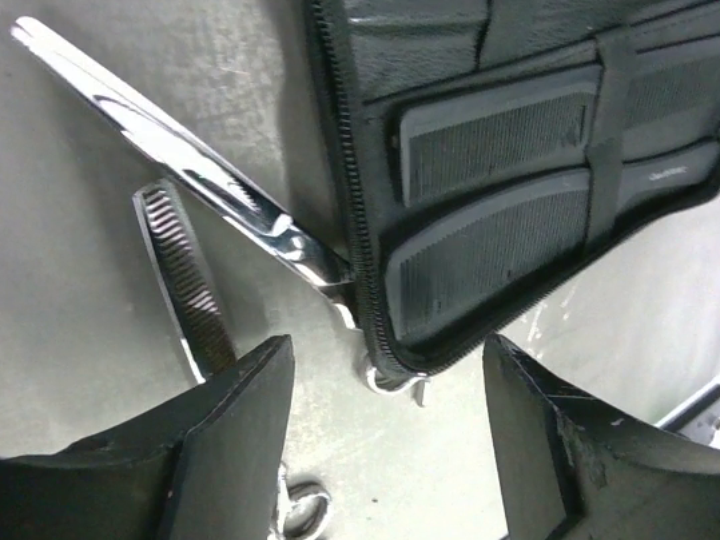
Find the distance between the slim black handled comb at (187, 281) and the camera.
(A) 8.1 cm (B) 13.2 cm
B
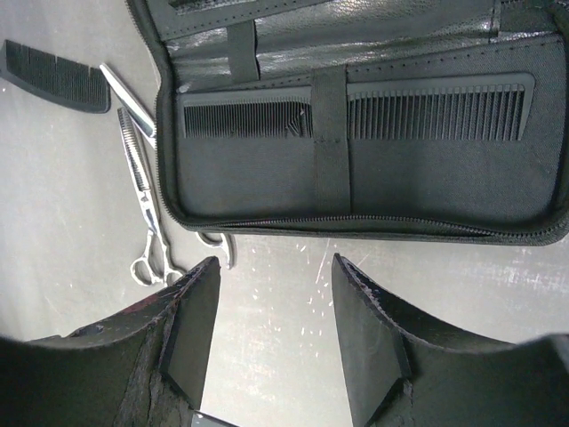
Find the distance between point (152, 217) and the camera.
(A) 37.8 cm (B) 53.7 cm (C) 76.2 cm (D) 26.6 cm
D
